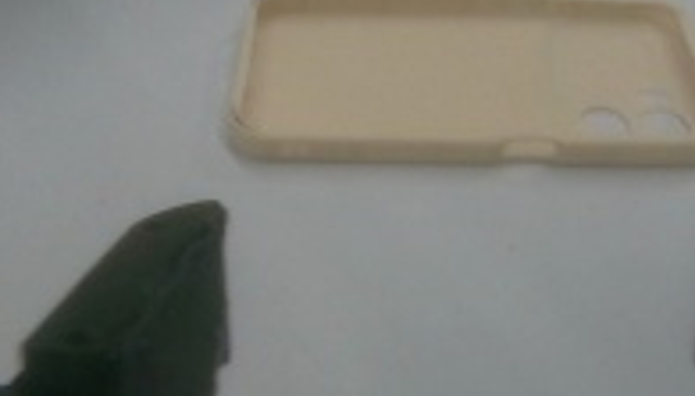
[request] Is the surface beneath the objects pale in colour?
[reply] Yes, the surface is a pale greyish white.
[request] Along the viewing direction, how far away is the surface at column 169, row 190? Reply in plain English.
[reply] Looking through the camera, the surface at column 169, row 190 is about 24.6 cm away.
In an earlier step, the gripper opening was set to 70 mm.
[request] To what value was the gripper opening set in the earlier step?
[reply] The gripper opening was set to 70 mm.
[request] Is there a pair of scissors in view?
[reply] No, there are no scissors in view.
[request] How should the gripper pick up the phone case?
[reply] It should grasp the case gently by its raised rim, using only light force so that the case does not bend.
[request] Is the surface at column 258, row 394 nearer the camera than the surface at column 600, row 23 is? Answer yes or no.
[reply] Yes
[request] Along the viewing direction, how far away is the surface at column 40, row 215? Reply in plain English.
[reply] Relative to the camera, the surface at column 40, row 215 sits at a depth of 24.0 cm.
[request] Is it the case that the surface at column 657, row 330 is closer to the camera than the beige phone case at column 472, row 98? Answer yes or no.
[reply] Yes
